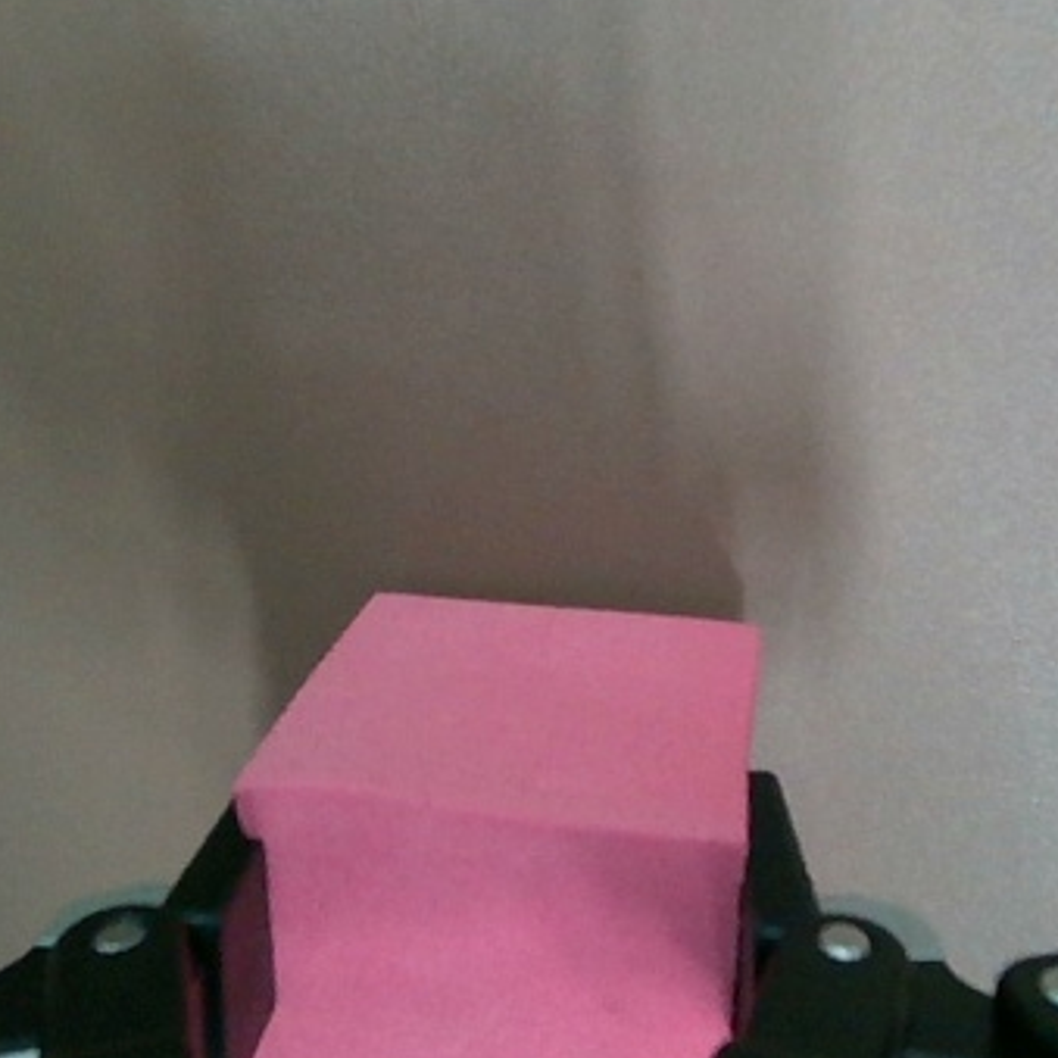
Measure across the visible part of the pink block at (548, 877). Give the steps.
Actual size ≈ 5.2 cm
Endpoints: (270, 870), (738, 883)
Apparent size = √((738 - 270)² + (883 - 870)²) = 468 px
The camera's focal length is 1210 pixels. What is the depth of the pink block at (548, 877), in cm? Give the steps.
Depth = focal length × actual size / apparent size = 1210 × 5.2 / 468 = 13.4 cm
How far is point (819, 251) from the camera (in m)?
0.177
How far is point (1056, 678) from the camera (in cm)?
18.0
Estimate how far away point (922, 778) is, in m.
0.187
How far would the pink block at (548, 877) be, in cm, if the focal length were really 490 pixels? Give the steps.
Depth = focal length × actual size / apparent size = 490 × 5.2 / 468 = 5.4 cm
